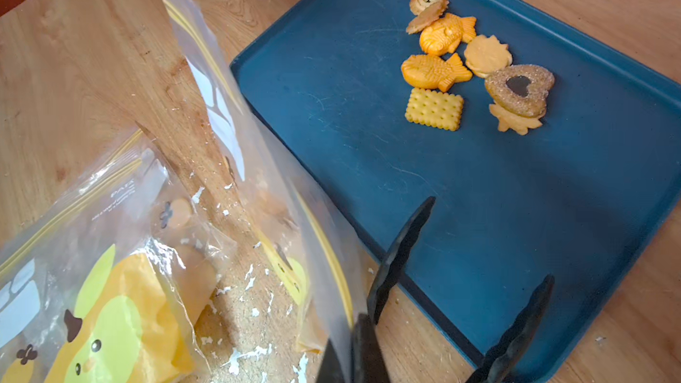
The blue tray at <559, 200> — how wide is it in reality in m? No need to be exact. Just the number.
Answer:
0.27
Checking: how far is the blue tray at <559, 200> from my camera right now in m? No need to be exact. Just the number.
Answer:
0.26
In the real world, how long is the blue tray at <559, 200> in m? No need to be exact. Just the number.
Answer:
0.39
